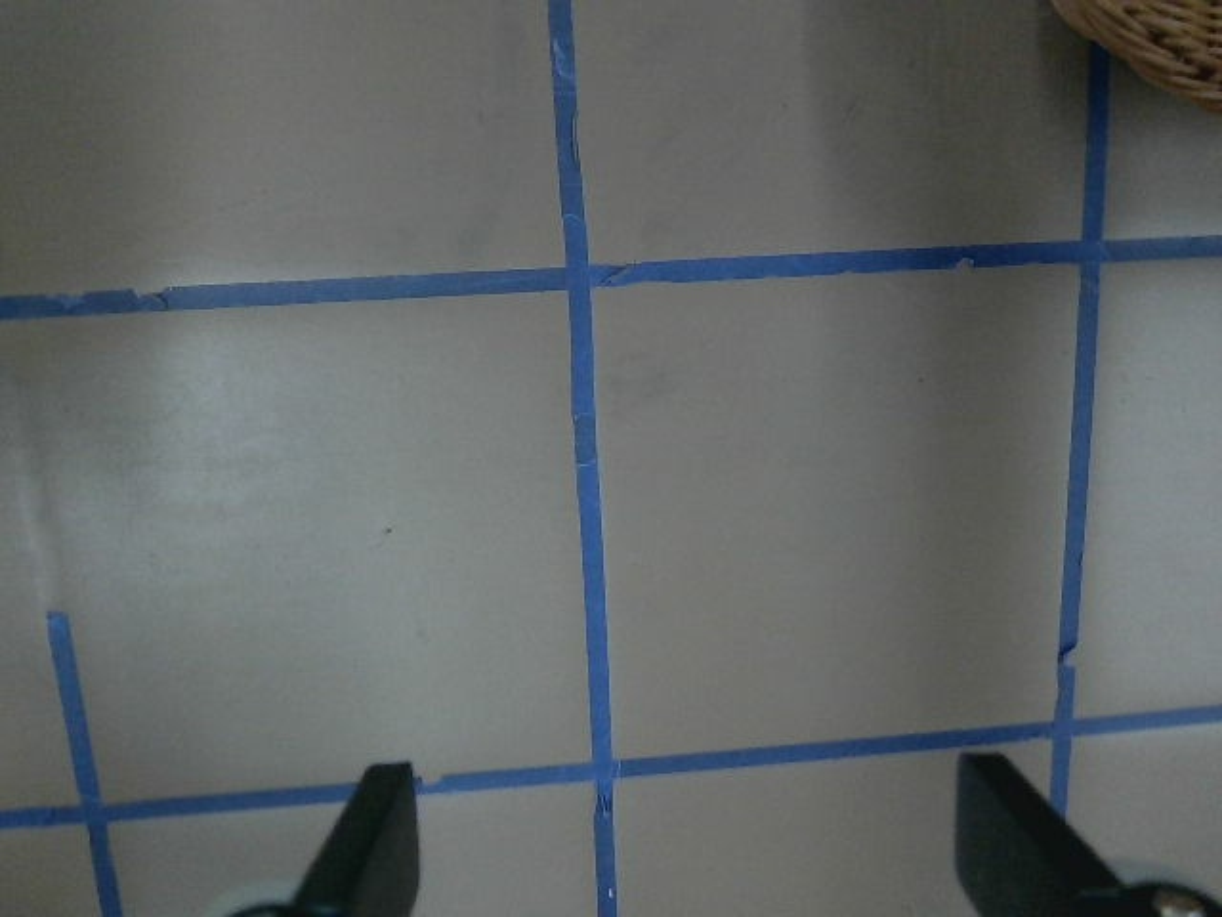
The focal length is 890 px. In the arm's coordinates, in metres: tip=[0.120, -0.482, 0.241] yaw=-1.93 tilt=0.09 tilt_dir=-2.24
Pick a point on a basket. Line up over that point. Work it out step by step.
Basket: pixel (1169, 39)
Spot straight below the gripper: (600, 515)
Gap right in the picture ≈ 0.204 m
Gap up in the picture ≈ 0.181 m
Picture right, in the arm's axes = (cos(yaw), sin(yaw)) = (cos(-1.93), sin(-1.93)) = (-0.352, -0.936)
Picture up, in the arm's axes = (-sin(yaw), cos(yaw)) = (0.936, -0.352)
Move = gap right × picture right + gap up × picture up = 0.204 × (-0.352, -0.936) + 0.181 × (0.936, -0.352) = (0.098, -0.255) m
New position = tip + move = (0.120, -0.482) + (0.098, -0.255) = (0.218, -0.737) m
Distance to move = √(0.098² + (-0.255)²) = 0.273 m
Lined up before the move (within 0.02 m)? 0.273 ≥ 0.02, so no
